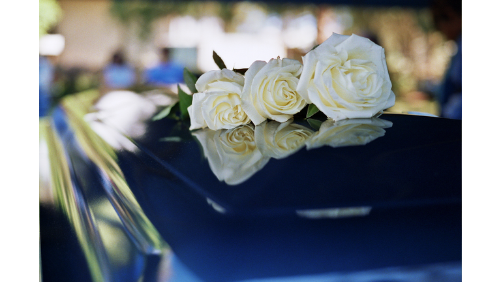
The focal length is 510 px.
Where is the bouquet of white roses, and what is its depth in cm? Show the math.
Location: (293, 86)
Opposite edges: (180, 104), (387, 72)
Size in pixels = √((387 − 180)² + (104 − 72)²) = 209 px
True size ≈ 20.6 cm
Depth = focal length × true size ÷ size in pixels = 510 × 20.6 ÷ 209 = 50.3 cm
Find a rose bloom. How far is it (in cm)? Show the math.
Location: (346, 78)
Opposite edges: (304, 65), (394, 94)
Size in pixels = √((394 − 304)² + (94 − 65)²) = 95 px
True size ≈ 9.1 cm
Depth = focal length × true size ÷ size in pixels = 510 × 9.1 ÷ 95 = 48.9 cm
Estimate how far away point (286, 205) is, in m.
0.319
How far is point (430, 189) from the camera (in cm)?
33.3
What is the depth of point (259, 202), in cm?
32.2
